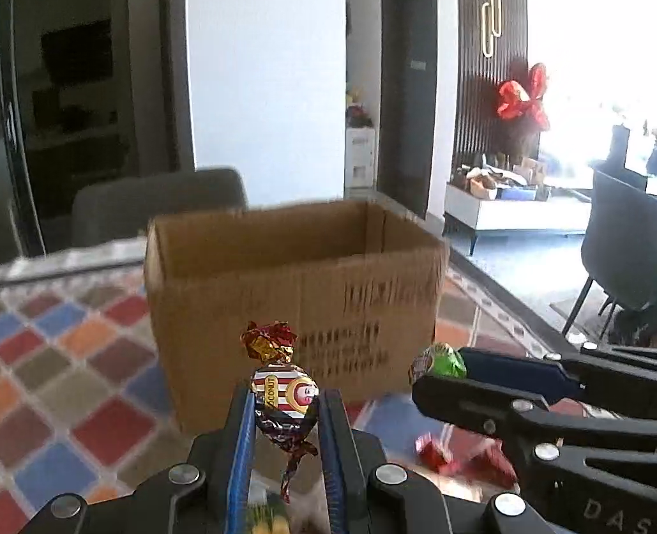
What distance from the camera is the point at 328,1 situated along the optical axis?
4.113 ft

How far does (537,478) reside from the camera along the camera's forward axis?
8.5 centimetres

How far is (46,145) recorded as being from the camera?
256.9cm

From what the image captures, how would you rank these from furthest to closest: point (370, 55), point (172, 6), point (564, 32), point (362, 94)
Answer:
1. point (362, 94)
2. point (370, 55)
3. point (564, 32)
4. point (172, 6)

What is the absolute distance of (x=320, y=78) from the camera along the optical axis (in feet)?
4.545

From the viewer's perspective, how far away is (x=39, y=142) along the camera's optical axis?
2531 mm

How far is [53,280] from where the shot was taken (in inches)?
21.50

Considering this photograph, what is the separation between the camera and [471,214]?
2.410 m

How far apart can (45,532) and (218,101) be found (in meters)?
1.446

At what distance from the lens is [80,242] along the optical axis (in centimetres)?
66.4

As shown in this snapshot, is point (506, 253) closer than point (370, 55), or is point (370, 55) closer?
point (506, 253)

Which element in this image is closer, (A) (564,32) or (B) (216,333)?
(B) (216,333)

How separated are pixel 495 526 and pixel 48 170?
3.631 meters

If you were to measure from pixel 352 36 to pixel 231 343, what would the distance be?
164.67 inches

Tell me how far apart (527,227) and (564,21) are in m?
1.794

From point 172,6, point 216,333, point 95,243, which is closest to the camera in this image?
point 216,333

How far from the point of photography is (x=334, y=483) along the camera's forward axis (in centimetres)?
7.8

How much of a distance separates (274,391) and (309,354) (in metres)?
0.180

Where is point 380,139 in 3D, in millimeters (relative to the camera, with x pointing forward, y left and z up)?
(3639, -520, 1229)

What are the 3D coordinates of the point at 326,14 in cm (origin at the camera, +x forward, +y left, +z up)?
(127.6, -1.9, 96.4)

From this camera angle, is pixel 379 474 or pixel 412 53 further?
pixel 412 53

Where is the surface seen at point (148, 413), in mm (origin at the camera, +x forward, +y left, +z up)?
(318, 165, -135)

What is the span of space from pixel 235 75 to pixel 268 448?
1.323 meters
